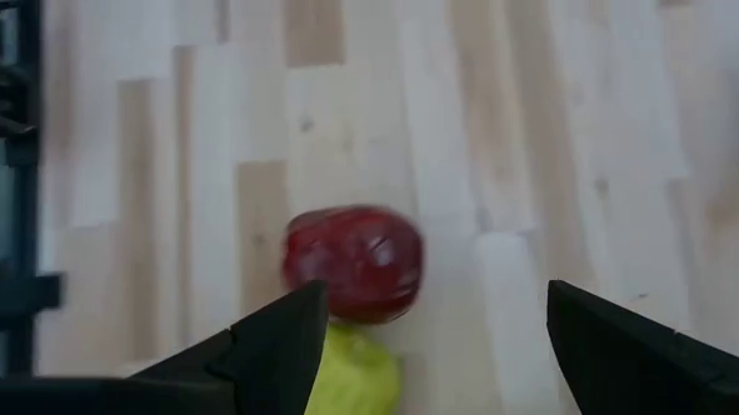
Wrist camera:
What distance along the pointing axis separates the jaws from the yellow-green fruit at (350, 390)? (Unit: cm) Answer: 8.0 cm
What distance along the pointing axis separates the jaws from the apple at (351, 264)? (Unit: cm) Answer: 11.3 cm
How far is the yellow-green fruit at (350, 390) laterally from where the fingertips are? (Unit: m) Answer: Left 0.038 m
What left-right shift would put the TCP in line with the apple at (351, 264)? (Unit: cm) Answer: Left 3.8 cm
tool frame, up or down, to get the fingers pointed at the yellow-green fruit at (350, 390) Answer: Down
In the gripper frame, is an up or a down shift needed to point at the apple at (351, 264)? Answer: Down
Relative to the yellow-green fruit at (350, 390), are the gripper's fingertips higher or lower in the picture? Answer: Higher
